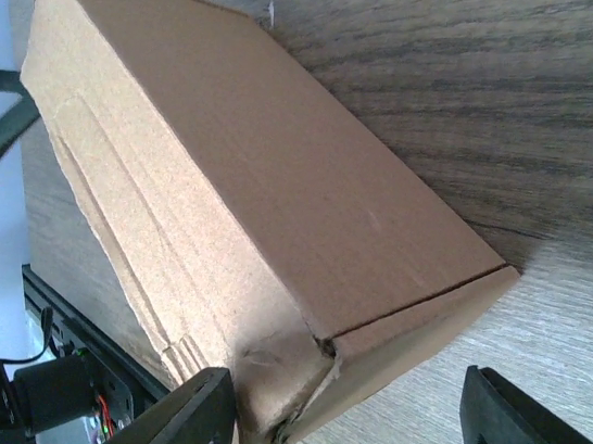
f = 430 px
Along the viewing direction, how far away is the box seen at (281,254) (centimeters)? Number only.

8.9

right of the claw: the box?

no

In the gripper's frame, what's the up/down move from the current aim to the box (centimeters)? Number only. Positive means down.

-3.1

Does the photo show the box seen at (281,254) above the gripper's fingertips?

yes

